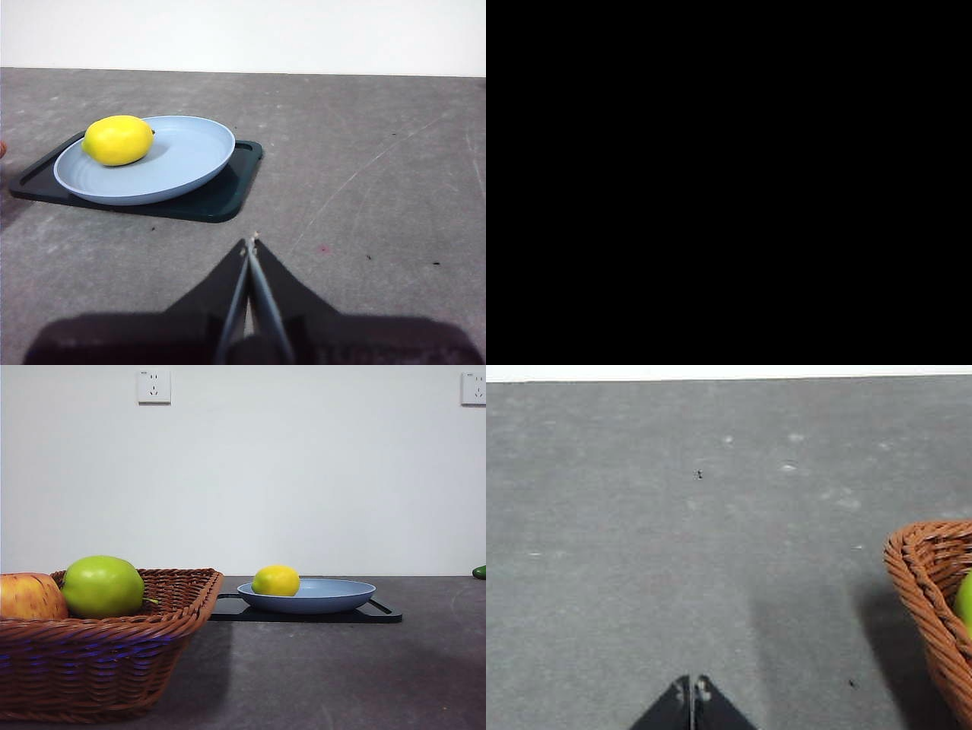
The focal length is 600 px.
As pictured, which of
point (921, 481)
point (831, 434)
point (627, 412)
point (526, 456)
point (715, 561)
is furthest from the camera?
point (627, 412)

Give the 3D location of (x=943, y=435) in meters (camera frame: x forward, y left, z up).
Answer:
(0.591, -0.203, 0.106)

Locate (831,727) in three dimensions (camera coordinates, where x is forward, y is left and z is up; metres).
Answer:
(0.276, -0.047, -0.083)

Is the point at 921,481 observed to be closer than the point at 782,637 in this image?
No

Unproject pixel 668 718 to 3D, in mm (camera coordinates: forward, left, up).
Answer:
(106, 11, -31)

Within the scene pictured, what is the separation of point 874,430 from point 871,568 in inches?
9.96

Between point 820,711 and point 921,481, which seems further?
point 921,481

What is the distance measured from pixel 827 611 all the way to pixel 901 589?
0.291 feet

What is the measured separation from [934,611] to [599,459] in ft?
1.212

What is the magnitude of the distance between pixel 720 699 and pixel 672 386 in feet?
2.134

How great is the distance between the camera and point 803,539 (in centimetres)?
42.3

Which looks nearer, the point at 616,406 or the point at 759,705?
the point at 759,705

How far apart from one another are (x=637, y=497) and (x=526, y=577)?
128 mm

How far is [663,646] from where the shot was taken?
1.056ft

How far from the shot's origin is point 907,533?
0.991 feet

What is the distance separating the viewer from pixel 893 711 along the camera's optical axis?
285 millimetres

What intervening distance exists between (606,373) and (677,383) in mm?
89

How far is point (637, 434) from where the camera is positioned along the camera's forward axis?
1.952 ft

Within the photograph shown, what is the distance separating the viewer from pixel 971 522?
1.027ft

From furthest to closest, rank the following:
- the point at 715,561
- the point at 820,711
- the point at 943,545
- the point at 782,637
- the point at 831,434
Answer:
the point at 831,434 > the point at 715,561 > the point at 782,637 > the point at 943,545 > the point at 820,711

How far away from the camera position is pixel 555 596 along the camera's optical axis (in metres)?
0.360

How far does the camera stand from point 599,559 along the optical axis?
1.301ft

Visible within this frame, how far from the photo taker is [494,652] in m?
0.314
